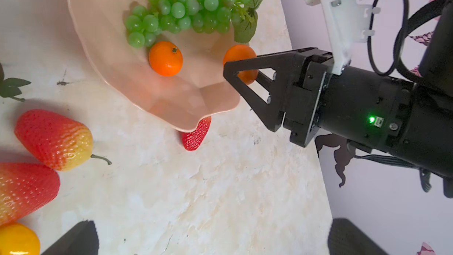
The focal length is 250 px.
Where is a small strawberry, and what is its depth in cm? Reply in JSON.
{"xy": [189, 141], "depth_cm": 31.5}
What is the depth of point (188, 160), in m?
0.328
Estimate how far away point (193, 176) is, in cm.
32.9
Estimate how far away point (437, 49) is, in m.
0.159
